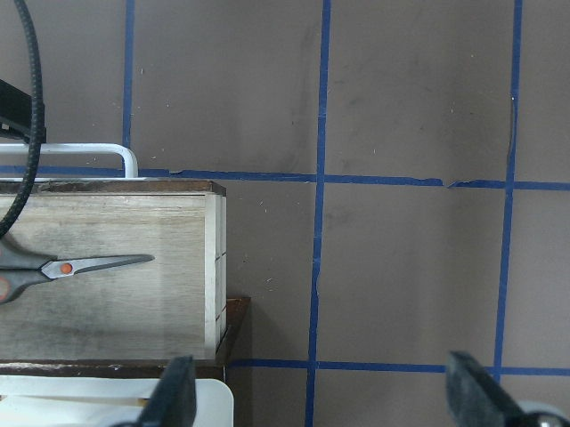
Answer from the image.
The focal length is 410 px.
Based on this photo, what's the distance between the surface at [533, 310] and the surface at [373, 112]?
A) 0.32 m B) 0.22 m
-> A
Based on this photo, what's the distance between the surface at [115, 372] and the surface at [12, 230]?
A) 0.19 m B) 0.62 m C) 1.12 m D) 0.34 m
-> A
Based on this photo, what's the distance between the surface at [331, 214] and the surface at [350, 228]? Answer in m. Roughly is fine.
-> 0.03 m
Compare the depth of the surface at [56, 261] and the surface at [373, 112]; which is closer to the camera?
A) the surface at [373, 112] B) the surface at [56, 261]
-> B
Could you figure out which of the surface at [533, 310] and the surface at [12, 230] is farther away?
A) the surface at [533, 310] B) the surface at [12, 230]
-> A
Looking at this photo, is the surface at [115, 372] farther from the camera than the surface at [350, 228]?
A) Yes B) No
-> B
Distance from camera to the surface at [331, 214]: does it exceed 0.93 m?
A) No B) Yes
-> A
